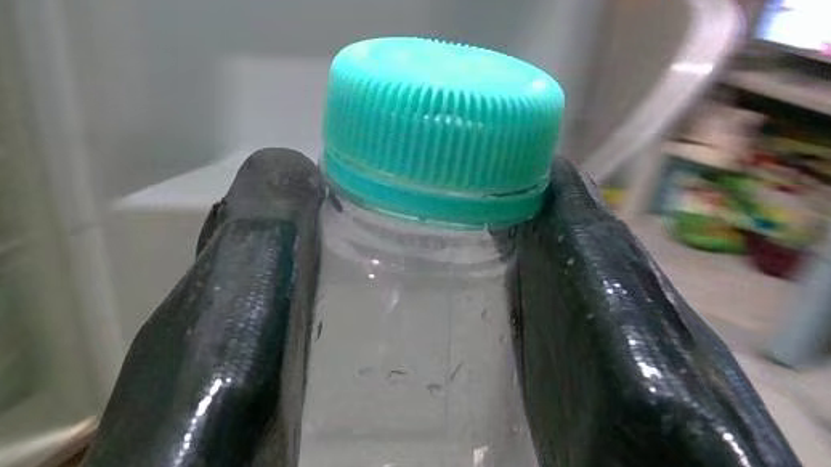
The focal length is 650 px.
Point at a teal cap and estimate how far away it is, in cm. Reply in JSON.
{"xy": [445, 129], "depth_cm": 7.3}
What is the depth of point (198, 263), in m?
0.069
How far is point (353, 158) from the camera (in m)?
0.079
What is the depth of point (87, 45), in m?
0.436
